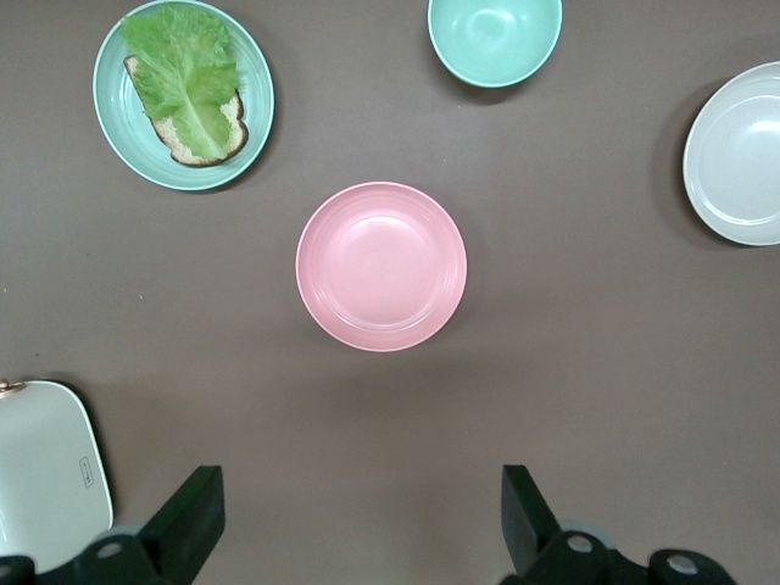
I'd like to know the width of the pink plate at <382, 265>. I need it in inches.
About 7.9in across.
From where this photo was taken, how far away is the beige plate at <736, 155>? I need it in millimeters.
525mm, roughly.
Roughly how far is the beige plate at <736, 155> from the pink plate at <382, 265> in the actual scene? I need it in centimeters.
It comes to 41.9cm.
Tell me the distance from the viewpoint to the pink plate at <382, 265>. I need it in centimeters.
56.6cm or so.
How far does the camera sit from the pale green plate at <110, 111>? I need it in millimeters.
Depth: 530mm.
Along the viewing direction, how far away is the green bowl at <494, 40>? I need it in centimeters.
51.4cm or so.
